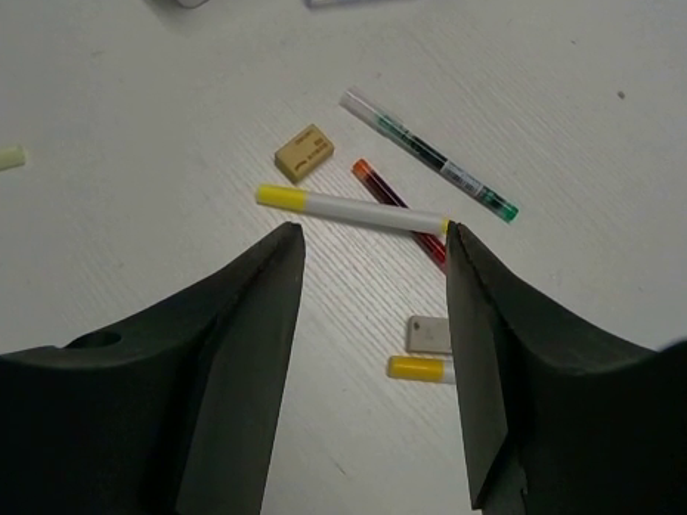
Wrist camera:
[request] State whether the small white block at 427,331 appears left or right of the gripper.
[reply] right
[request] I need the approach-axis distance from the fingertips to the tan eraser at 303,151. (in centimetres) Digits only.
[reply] 16.3
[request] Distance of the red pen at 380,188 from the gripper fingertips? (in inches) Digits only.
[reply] 9.0
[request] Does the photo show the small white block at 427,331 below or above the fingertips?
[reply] below
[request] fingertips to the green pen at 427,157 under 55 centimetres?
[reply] yes
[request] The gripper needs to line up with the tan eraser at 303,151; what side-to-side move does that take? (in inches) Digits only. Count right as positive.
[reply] -2.2
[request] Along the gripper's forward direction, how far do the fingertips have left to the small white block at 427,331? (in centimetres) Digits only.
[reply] 6.4
